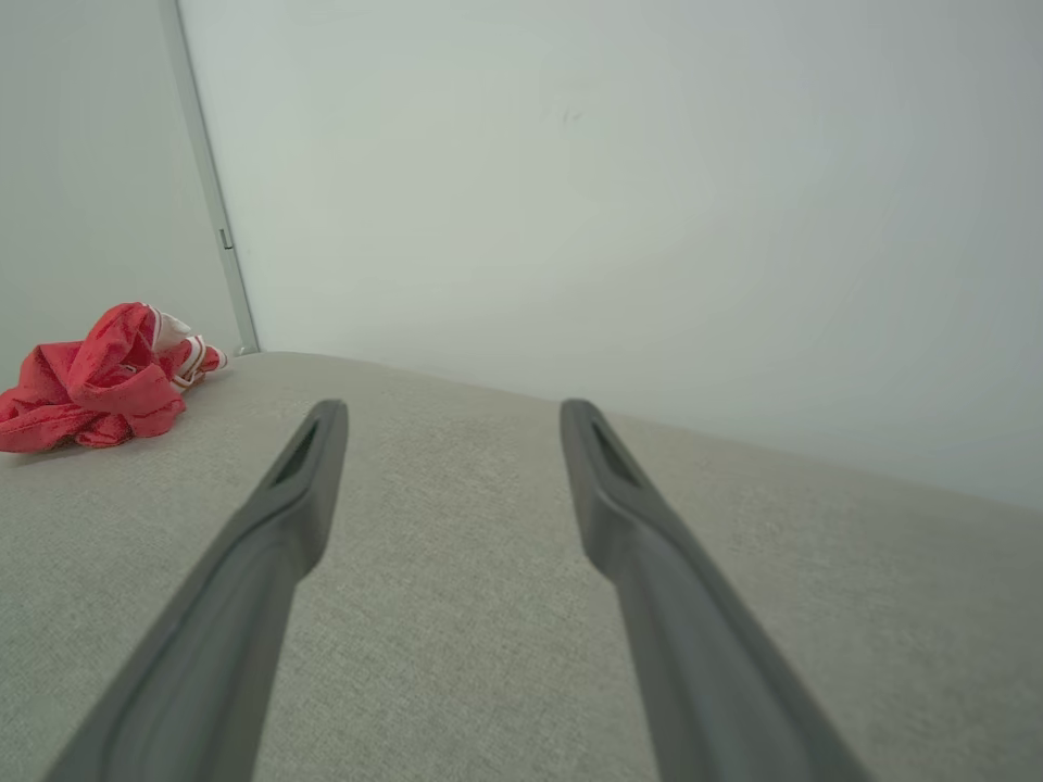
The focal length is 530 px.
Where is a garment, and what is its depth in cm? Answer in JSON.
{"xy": [99, 389], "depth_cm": 40.1}
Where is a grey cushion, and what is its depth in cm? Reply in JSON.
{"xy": [944, 604], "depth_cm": 24.6}
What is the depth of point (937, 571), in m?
0.267
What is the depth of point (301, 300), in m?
0.922
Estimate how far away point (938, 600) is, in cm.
24.9
